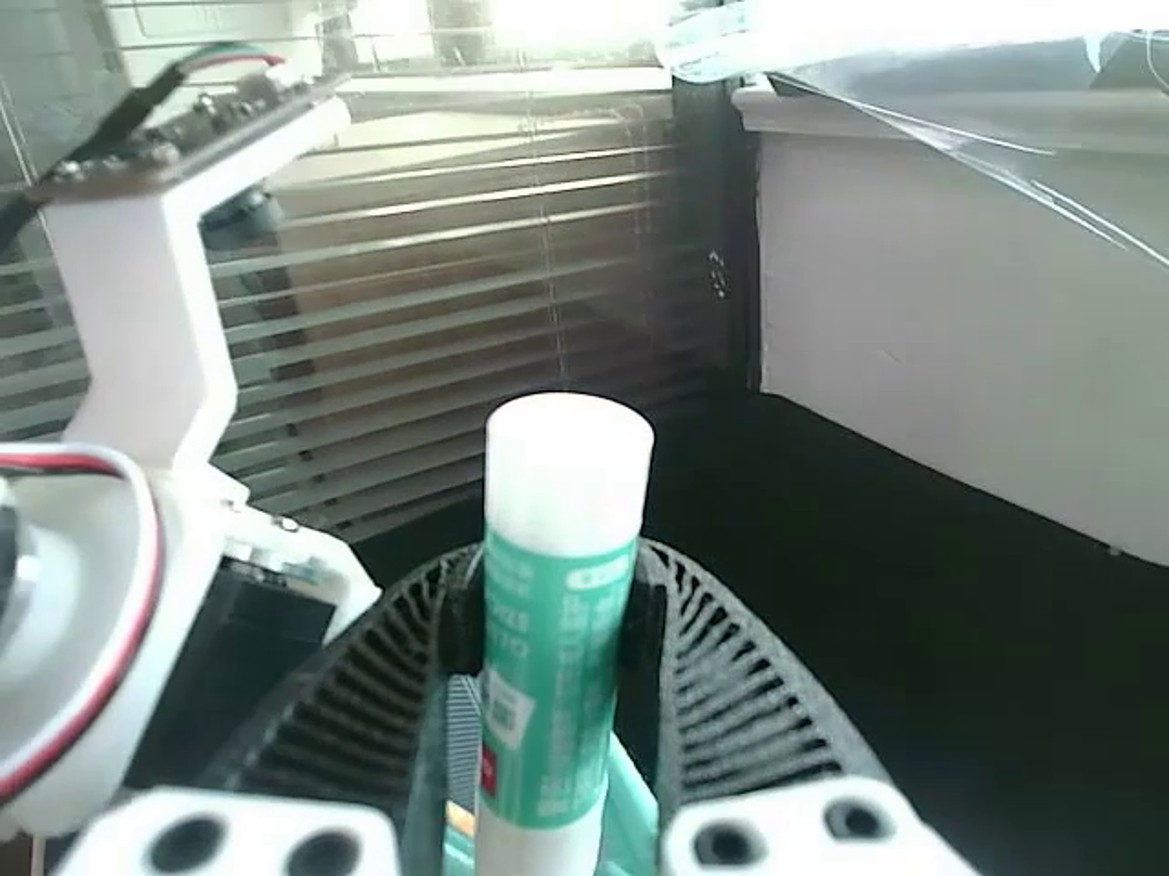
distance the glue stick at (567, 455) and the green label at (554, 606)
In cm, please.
2.4 cm.
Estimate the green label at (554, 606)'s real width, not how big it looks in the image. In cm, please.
2.0 cm.
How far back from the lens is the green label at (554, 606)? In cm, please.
11.7 cm.
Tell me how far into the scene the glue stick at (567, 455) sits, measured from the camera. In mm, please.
108 mm.
